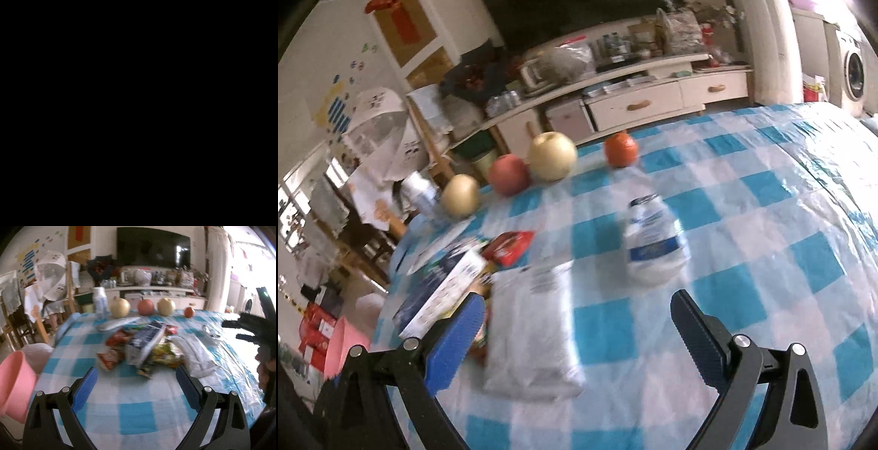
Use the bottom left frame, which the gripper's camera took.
Tell me the distance from the viewpoint to the apple at (146, 307).
[1] 22 centimeters
[2] 81 centimeters
[3] 42 centimeters
[3]
I want the one farther from the camera, the blue-and-white checked tablecloth at (134, 419) or the white bottle at (100, 301).
[1] the blue-and-white checked tablecloth
[2] the white bottle
[2]
What would you say the width of the apple at (146, 307) is?
[1] 7 centimeters
[2] 11 centimeters
[3] 16 centimeters
[4] 5 centimeters
[1]
What distance separates the white plastic bag at (195, 350) from the blue-and-white carton at (146, 338)?
[1] 13 centimeters
[2] 27 centimeters
[1]
